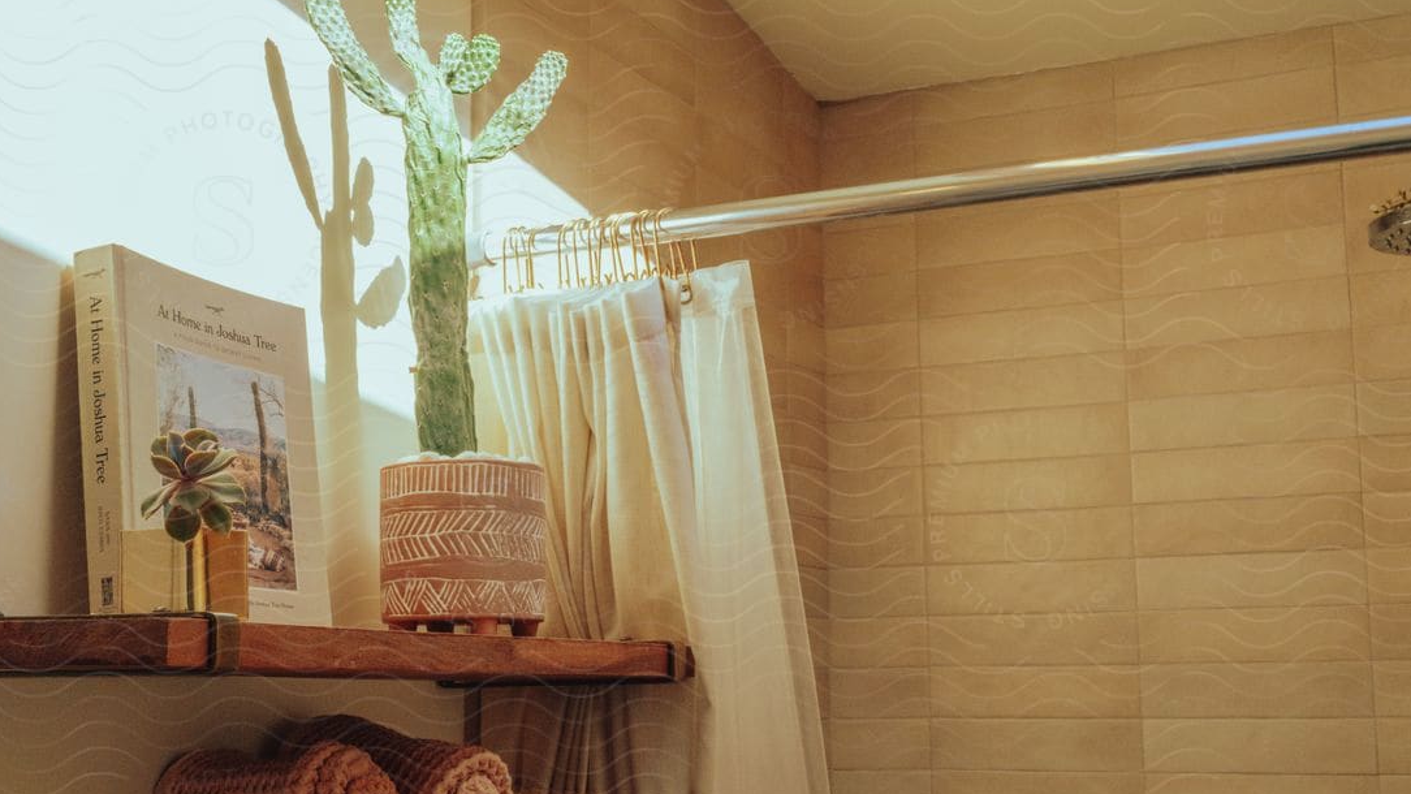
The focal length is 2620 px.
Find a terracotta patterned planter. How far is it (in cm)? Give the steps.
Position in the image: (462, 543)
Edges: (447, 458), (479, 629)
Size in the image = √((479 - 447)² + (629 - 458)²) = 174 px
Actual size ≈ 13.9 cm
Distance from the camera = focal length × actual size / size in the image = 2620 × 13.9 / 174 = 209.3 cm
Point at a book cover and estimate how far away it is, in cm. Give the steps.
Position in the image: (178, 388)
Edges: (113, 247), (296, 617)
Size in the image = √((296 - 113)² + (617 - 247)²) = 413 px
Actual size ≈ 31.1 cm
Distance from the camera = focal length × actual size / size in the image = 2620 × 31.1 / 413 = 197.3 cm
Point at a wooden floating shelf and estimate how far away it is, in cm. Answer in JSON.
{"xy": [266, 655], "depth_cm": 176.1}
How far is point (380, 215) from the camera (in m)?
2.328
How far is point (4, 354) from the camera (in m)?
1.870
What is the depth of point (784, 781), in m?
2.257
